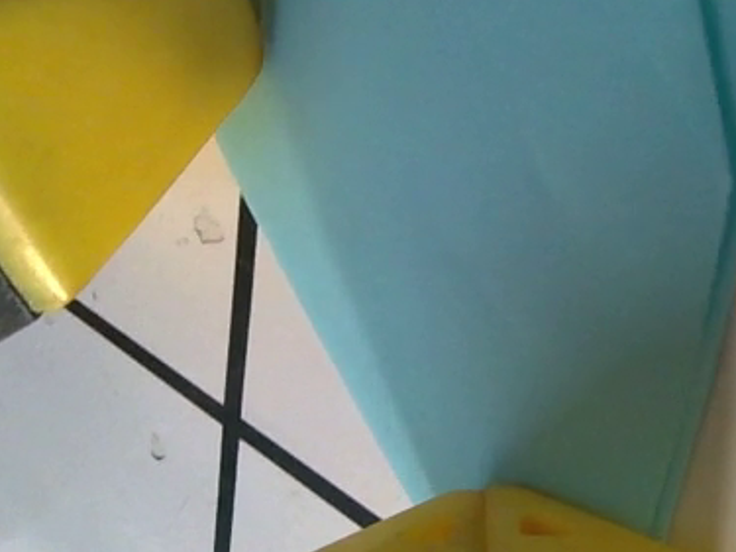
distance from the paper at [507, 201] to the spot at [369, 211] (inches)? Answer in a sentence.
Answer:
A straight line from the paper at [507, 201] to the spot at [369, 211] would be 0.8 in long.
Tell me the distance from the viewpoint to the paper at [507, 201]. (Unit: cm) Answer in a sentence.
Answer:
The camera is separated from the paper at [507, 201] by 8.1 cm.
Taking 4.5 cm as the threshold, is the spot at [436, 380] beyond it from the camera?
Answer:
yes
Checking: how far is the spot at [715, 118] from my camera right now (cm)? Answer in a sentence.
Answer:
In camera coordinates, the spot at [715, 118] has a depth of 6.4 cm.
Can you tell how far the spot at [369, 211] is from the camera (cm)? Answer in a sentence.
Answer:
In this image, the depth of the spot at [369, 211] is roughly 9.5 cm.
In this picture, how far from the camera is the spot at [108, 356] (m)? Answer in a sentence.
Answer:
From the lens, the spot at [108, 356] is about 0.146 m away.
